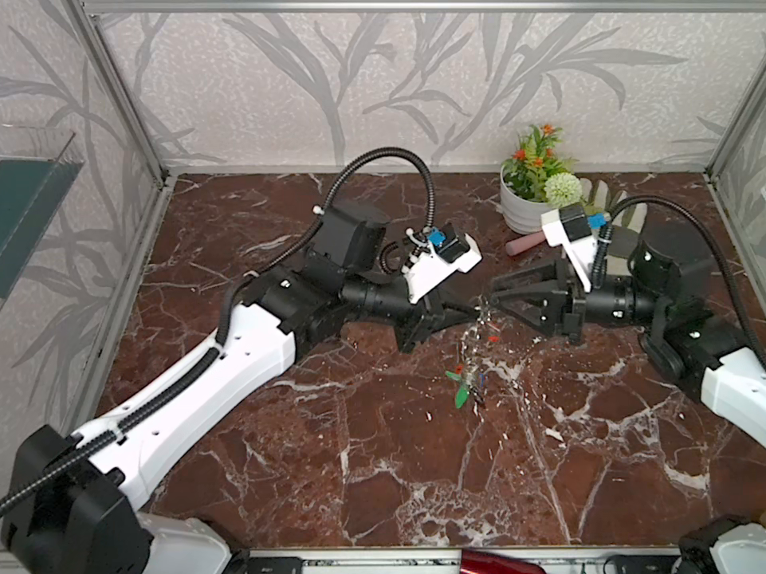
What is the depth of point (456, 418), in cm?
89.8
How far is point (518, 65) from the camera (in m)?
1.103
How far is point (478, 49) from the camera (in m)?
1.079
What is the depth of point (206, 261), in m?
1.100
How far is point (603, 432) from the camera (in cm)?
88.7
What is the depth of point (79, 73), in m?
1.010
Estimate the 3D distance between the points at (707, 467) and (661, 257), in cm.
45.6
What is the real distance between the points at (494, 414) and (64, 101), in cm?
86.4
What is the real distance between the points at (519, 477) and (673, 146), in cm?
78.0
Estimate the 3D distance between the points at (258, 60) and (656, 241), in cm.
78.5
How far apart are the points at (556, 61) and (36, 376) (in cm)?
101.8
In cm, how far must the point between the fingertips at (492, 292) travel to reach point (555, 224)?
12.0
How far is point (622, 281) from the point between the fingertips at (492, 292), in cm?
14.7
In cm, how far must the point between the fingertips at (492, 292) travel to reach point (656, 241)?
19.1
